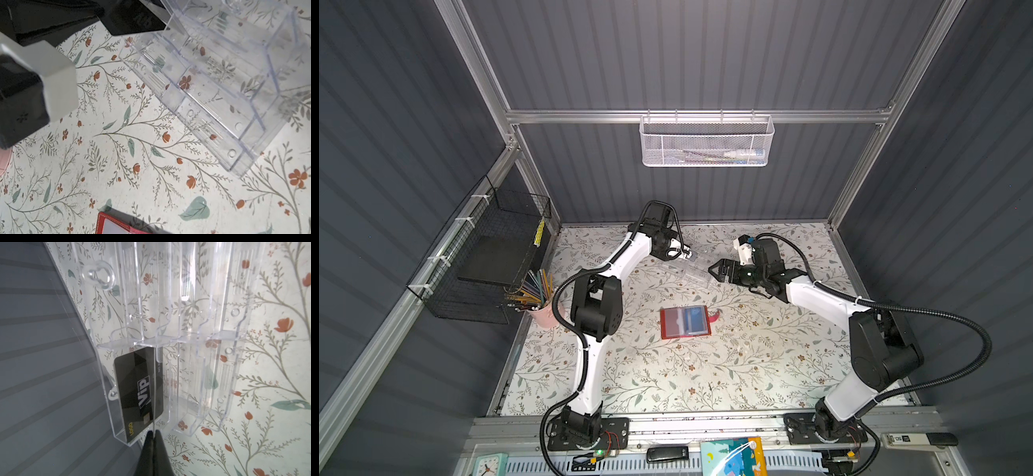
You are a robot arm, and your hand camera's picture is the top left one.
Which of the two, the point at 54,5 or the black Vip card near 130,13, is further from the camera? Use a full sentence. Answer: Comparing the point at 54,5 with the black Vip card near 130,13, the object at greater depth is the black Vip card near 130,13.
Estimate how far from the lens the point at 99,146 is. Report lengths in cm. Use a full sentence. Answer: The range from the camera to the point at 99,146 is 35.8cm.
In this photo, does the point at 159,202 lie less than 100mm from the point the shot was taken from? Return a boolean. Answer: false
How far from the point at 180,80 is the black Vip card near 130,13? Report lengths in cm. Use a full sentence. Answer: The black Vip card near 130,13 and the point at 180,80 are 9.5cm apart.
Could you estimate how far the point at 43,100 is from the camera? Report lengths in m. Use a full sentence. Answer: From the lens, the point at 43,100 is about 0.116m away.
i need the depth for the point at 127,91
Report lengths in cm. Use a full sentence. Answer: The camera is separated from the point at 127,91 by 34.3cm.
